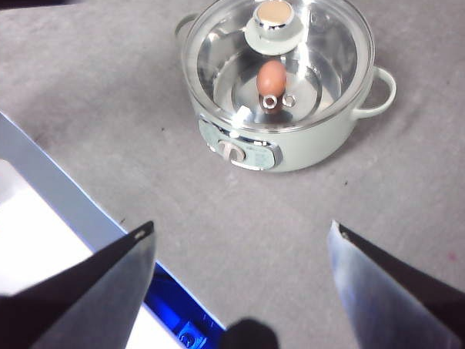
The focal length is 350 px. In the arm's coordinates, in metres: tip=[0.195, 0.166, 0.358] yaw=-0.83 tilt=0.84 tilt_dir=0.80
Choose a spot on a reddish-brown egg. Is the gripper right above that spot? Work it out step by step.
Reddish-brown egg: at (272, 78)
Going straight down, the gripper lands at: (258, 306)
Error right in the image ~ 0.024 m
Error up in the image ~ 0.264 m
Image right, in the arm's axes = (cos(yaw), sin(yaw)) = (cos(-0.83), sin(-0.83)) = (0.675, -0.738)
Image up, in the arm's axes = (-sin(yaw), cos(yaw)) = (0.738, 0.675)
Move = error right * image right + error up * image up = 0.024 * (0.675, -0.738) + 0.264 * (0.738, 0.675) = (0.211, 0.160) m
Goal = tip + move = (0.195, 0.166) + (0.211, 0.160) = (0.406, 0.326) m
Distance to move = sqrt(0.211**2 + 0.160**2) = 0.265 m
Lined up (within 0.02 m)? 0.265 >= 0.02, so no
